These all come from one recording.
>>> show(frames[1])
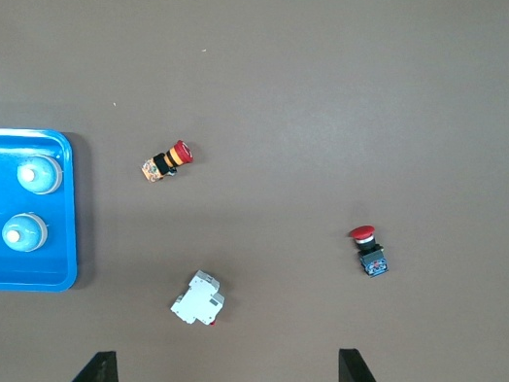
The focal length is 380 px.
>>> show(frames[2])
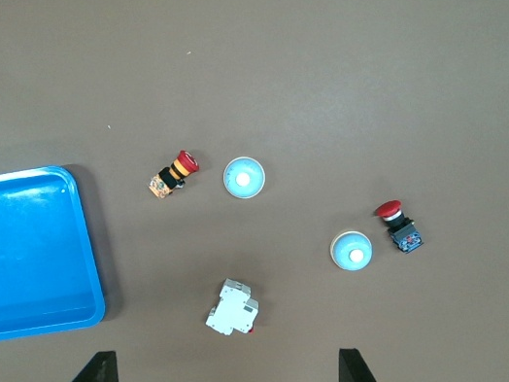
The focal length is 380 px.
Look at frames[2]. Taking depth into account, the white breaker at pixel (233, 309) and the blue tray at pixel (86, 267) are 23.9 cm apart.
